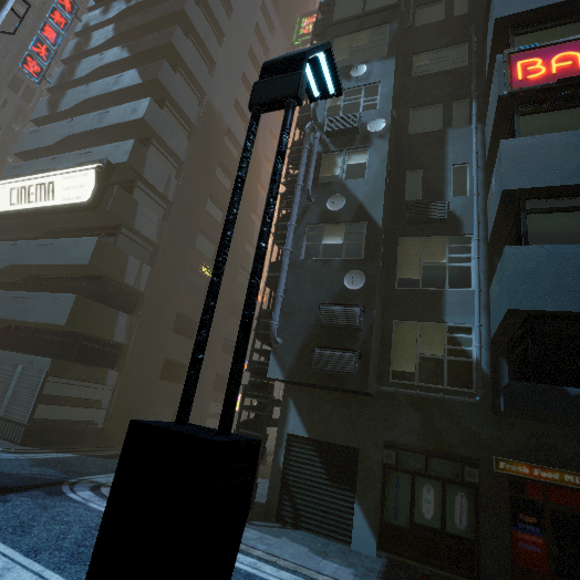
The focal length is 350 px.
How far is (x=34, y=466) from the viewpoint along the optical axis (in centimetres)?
1168

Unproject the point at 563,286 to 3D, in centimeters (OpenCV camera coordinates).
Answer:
(563, -9, 759)

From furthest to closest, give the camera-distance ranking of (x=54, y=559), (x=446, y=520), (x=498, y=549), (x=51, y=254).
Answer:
(x=51, y=254) > (x=446, y=520) > (x=498, y=549) > (x=54, y=559)

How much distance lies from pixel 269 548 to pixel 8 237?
24332 millimetres

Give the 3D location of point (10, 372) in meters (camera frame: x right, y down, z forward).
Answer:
(-12.72, 3.73, 15.57)

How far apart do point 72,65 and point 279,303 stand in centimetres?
2738

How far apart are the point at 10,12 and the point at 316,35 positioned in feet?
137

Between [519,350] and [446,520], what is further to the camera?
[446,520]

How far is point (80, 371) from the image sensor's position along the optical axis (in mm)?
16240

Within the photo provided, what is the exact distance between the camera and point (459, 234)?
1179cm

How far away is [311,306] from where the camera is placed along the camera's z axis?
11.1 m

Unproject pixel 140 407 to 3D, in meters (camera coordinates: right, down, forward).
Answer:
(-8.51, 6.63, 19.76)

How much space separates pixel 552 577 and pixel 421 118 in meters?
14.4

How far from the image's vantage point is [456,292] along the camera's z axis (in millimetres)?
11182

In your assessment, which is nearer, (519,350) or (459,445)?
(519,350)

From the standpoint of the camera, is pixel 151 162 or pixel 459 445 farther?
pixel 151 162

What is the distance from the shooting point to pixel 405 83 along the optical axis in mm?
14793

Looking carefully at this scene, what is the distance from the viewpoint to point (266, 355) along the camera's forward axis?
12631mm

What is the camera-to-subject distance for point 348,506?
33.6ft

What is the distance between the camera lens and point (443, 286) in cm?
1152

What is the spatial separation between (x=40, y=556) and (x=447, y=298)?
11546 mm

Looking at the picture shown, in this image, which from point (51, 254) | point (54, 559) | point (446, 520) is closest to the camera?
point (54, 559)

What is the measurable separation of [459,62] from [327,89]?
1383 cm
